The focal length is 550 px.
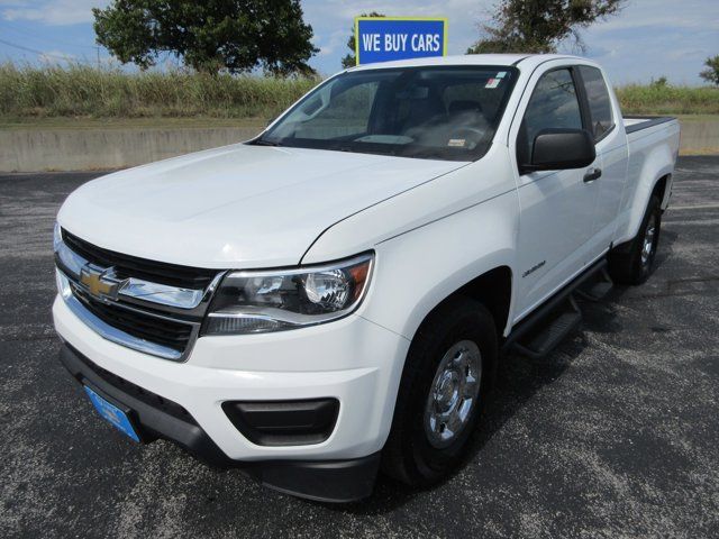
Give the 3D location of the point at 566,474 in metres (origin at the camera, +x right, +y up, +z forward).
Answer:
(0.91, -0.90, 2.41)

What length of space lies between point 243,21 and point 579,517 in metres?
29.7

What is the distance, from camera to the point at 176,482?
2.38 m

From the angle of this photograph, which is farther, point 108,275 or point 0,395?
point 0,395

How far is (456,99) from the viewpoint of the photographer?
114 inches

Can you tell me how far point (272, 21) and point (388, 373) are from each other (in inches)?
1256

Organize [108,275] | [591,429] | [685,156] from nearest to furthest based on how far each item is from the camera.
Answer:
[108,275] < [591,429] < [685,156]

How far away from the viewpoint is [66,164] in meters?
11.7

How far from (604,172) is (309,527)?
2735 mm

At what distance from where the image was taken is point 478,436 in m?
2.68

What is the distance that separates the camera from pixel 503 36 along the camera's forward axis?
2242cm

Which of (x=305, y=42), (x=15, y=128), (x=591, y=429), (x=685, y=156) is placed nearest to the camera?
(x=591, y=429)

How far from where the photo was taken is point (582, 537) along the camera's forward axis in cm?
206

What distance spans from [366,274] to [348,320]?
0.16 metres

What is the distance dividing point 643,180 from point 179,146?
10384 millimetres

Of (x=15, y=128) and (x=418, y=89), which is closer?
(x=418, y=89)

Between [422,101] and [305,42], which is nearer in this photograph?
[422,101]

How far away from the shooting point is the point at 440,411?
7.46 feet

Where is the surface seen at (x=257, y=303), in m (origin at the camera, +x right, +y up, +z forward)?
(-0.32, -0.11, 1.71)

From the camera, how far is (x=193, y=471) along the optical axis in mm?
2451

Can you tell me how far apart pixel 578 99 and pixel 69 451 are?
347 centimetres

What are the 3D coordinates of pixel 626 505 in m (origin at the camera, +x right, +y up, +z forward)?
(1.08, -0.96, 2.22)

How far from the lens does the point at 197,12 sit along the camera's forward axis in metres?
28.3
